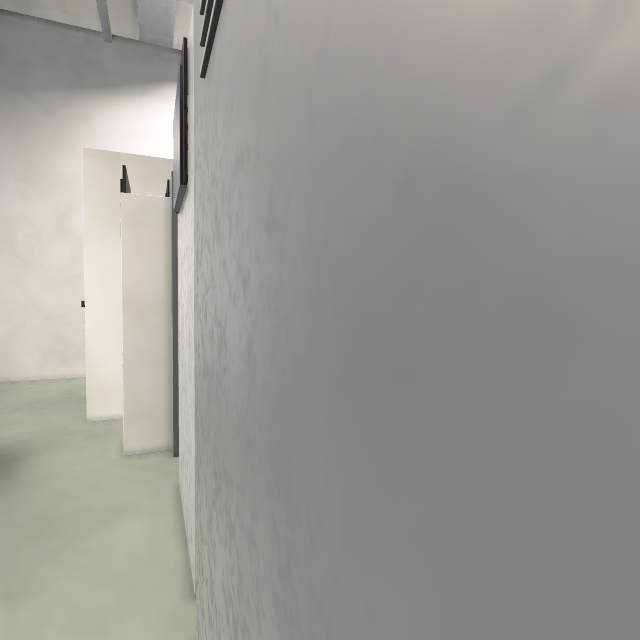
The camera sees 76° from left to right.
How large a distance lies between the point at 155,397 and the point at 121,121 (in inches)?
124.10

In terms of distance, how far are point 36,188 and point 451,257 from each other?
4.54 metres

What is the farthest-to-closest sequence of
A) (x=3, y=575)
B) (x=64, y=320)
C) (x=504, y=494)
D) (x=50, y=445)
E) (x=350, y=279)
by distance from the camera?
(x=64, y=320) → (x=50, y=445) → (x=3, y=575) → (x=350, y=279) → (x=504, y=494)

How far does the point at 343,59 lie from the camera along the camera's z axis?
0.612ft

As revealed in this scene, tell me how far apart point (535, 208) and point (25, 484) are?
6.918 ft

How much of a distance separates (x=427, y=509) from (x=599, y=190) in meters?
0.10

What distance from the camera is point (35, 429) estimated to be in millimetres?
2339

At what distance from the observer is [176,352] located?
193.1 cm

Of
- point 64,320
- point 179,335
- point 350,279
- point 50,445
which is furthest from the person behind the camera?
point 64,320

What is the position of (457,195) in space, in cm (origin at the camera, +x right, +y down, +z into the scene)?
(4.0, -3.6, 11.8)

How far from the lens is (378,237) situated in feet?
0.52

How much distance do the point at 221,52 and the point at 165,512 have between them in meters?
1.45

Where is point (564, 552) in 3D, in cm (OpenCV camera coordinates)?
(5.3, 5.0, 8.8)

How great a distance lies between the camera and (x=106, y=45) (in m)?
3.81

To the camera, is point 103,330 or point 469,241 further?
point 103,330

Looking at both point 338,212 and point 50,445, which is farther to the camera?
point 50,445

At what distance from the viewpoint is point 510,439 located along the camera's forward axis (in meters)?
0.10

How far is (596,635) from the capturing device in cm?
8.1

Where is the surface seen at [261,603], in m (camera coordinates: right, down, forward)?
(-0.049, 0.237, 0.340)

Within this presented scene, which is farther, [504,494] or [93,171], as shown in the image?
[93,171]

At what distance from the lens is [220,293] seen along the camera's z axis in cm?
53.5

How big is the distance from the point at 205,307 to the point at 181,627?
2.569 feet

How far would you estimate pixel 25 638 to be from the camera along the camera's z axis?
90.6 cm
